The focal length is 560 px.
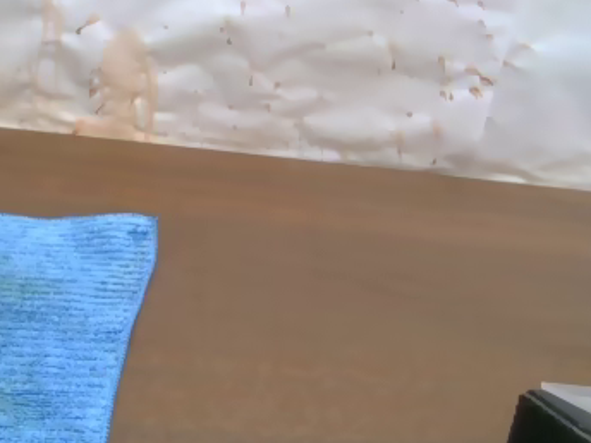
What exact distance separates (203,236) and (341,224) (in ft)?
0.421

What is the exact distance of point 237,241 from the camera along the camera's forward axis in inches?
17.91

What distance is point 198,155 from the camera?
58.3cm

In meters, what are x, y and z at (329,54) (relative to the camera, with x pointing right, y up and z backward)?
(0.033, 0.171, -0.576)

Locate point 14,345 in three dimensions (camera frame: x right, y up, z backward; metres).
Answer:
(-0.166, -0.074, -0.312)

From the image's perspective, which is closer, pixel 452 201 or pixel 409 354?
pixel 409 354

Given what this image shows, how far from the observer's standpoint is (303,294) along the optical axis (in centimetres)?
41.0

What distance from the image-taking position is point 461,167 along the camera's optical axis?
64.8 centimetres

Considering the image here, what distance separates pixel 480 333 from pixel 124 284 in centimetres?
25.1

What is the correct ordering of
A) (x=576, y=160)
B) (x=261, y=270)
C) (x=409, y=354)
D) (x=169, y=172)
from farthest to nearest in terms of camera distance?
(x=576, y=160) → (x=169, y=172) → (x=261, y=270) → (x=409, y=354)

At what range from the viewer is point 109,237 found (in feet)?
1.368

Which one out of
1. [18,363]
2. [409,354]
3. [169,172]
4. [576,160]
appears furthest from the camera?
[576,160]

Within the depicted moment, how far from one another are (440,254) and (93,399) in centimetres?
31.3

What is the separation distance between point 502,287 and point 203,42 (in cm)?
36.0

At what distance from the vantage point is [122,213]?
0.438 m

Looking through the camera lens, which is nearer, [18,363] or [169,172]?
[18,363]

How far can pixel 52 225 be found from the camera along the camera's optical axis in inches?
16.66

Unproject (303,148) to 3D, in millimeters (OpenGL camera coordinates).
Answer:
(7, 80, -621)

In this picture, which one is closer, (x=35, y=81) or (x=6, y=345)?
(x=6, y=345)

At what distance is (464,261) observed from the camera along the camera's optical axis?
1.606 ft

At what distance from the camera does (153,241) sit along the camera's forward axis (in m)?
0.421

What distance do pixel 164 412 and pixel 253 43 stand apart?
1.285 feet

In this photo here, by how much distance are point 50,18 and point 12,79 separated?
3.10 inches
